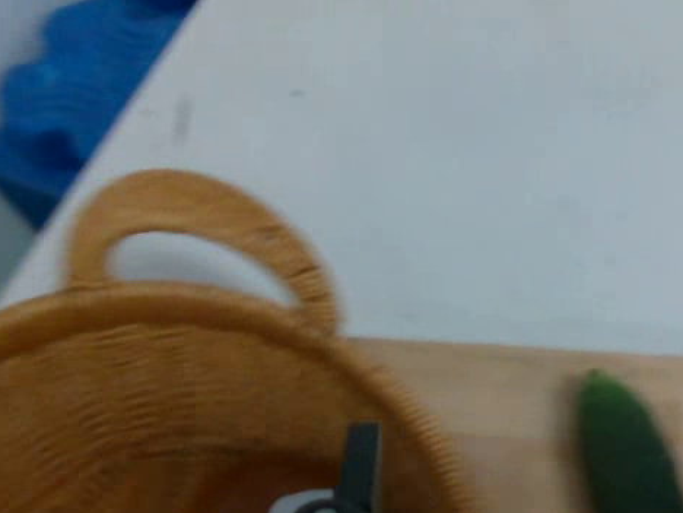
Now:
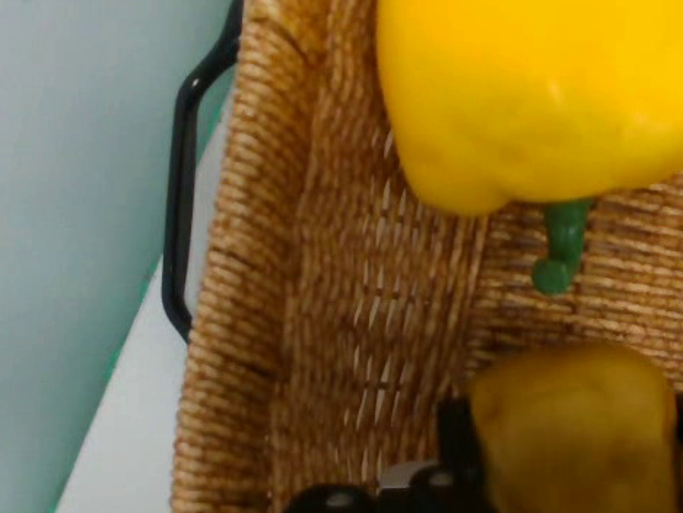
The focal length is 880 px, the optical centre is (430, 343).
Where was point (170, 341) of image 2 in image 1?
out of view
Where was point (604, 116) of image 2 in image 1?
out of view
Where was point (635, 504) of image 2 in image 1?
out of view
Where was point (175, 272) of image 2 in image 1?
out of view
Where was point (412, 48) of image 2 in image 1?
out of view
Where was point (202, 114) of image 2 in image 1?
out of view
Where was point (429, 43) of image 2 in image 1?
out of view
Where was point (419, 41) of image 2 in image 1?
out of view
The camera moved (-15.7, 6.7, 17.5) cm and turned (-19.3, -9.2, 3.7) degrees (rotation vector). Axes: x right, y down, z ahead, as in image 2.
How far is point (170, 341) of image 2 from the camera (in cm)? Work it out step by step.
Match in image 1: out of view, so can't triangulate
Depth ~ 28.9 cm
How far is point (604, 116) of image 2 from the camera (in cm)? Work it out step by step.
Match in image 1: out of view, so can't triangulate
Depth ~ 16.1 cm
